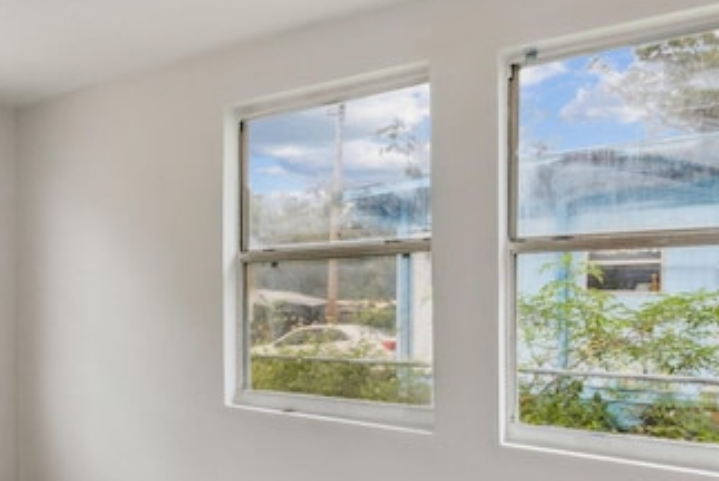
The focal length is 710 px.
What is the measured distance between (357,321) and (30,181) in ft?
7.41

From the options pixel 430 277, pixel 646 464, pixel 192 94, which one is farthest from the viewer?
pixel 192 94

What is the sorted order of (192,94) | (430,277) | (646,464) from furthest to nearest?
1. (192,94)
2. (430,277)
3. (646,464)

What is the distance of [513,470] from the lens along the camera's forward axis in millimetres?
2524

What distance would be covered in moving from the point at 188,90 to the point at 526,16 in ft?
5.10

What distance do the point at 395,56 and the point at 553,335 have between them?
1.21 metres

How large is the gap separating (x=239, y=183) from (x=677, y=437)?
202cm

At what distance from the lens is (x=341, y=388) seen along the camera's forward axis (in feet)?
9.97

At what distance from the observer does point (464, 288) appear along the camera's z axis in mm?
2695

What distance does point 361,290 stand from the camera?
3039 millimetres

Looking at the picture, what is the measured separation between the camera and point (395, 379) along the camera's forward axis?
2910 millimetres

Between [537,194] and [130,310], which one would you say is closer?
[537,194]

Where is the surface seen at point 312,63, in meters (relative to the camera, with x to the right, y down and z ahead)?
(-0.21, -0.74, 3.11)

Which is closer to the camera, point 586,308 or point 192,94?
point 586,308

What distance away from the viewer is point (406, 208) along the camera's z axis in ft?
9.72

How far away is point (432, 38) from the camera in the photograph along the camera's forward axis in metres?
2.86

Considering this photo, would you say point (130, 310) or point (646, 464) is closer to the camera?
point (646, 464)

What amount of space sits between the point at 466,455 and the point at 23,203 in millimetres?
2935

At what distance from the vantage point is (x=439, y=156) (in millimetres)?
2793

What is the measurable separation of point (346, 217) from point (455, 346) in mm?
764

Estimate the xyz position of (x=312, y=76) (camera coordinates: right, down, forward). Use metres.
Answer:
(-0.21, -0.68, 3.11)

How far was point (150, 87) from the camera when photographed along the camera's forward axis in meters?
3.55

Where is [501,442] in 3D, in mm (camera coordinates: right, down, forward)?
(485, 709, 2570)
